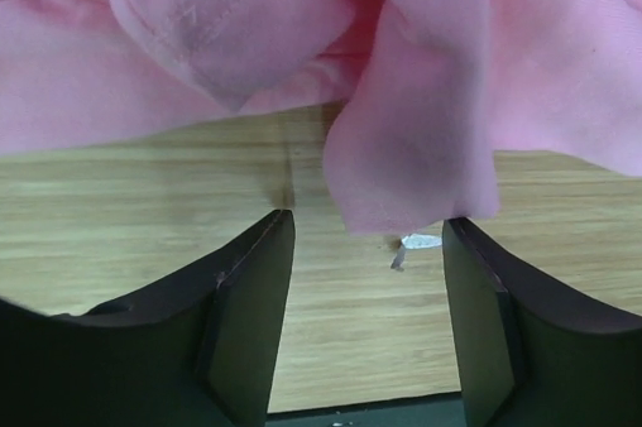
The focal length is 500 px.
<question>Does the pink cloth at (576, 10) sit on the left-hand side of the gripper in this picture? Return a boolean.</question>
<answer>false</answer>
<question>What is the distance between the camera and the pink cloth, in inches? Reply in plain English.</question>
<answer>Somewhere near 4 inches.</answer>
